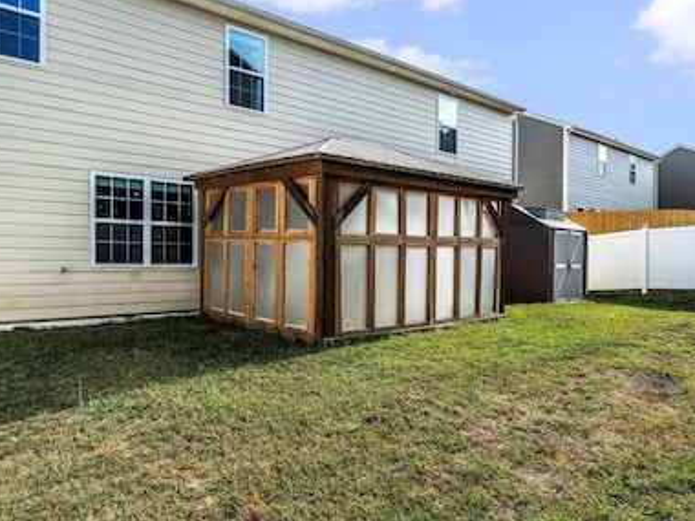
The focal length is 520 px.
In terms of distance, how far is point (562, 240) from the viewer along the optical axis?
39.9ft

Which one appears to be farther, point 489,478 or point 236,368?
point 236,368

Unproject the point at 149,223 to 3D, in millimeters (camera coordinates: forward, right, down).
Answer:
(8966, -3458, -629)

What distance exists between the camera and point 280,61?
34.8 ft

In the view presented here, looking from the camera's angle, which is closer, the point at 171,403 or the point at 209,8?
the point at 171,403

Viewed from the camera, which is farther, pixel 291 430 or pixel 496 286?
pixel 496 286

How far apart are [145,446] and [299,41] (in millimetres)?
9075

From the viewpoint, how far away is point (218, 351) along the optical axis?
6648 mm

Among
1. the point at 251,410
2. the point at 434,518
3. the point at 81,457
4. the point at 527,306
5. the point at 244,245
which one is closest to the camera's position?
the point at 434,518

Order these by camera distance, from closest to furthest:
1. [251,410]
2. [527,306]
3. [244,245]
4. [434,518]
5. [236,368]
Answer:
[434,518] → [251,410] → [236,368] → [244,245] → [527,306]

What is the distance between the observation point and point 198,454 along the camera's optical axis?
380 cm

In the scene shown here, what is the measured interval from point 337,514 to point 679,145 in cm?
2947

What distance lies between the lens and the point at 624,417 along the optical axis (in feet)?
15.2

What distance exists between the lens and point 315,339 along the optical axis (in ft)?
22.8

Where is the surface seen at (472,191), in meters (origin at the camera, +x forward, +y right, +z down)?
(9.08, 2.12, -1.17)

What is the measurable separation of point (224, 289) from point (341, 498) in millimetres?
5880

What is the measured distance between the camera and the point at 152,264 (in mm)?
8996

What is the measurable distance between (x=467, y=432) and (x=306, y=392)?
1.60m

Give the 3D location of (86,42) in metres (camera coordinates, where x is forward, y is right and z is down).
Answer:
(8.25, -4.18, -3.47)

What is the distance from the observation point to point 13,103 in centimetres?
760

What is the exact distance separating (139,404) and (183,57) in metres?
6.77

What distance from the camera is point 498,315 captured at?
31.3 ft

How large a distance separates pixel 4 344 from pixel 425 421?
223 inches
